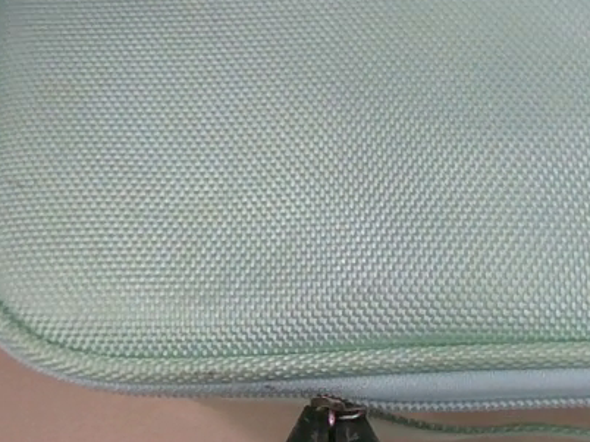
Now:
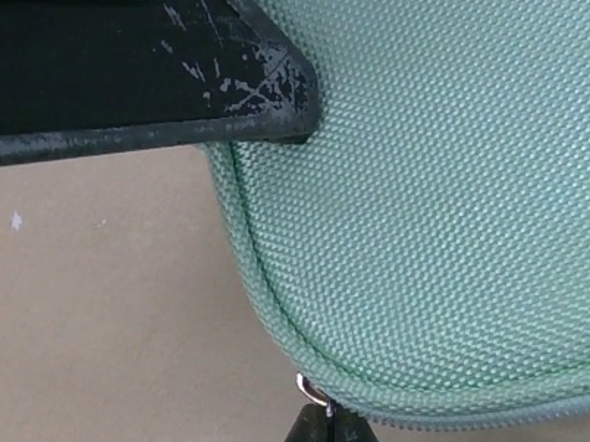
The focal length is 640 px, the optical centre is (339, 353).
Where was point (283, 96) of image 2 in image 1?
moved
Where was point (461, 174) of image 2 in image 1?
out of view
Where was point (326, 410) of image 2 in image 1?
on the gripper
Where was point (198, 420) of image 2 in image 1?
out of view
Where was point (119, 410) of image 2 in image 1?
out of view
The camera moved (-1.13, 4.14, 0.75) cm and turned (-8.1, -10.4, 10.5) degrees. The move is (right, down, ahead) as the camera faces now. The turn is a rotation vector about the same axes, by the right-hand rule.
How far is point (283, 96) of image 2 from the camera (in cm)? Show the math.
Same point in image 1: it moved, so can't triangulate
Depth by eye: about 11.9 cm
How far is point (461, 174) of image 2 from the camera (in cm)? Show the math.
Same point in image 1: out of view, so can't triangulate
Depth by eye: about 12.2 cm
